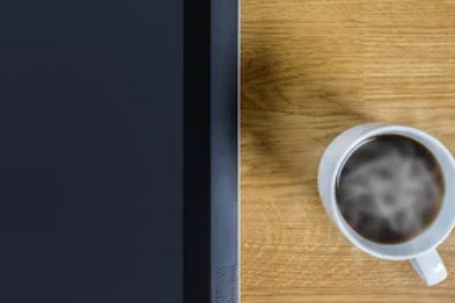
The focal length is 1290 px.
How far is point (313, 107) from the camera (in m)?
0.917
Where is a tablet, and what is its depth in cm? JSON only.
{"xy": [64, 118], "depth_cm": 87.7}
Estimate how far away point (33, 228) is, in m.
0.877
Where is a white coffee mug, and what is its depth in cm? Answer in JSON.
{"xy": [423, 239], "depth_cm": 85.4}
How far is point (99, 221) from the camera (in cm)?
87.9
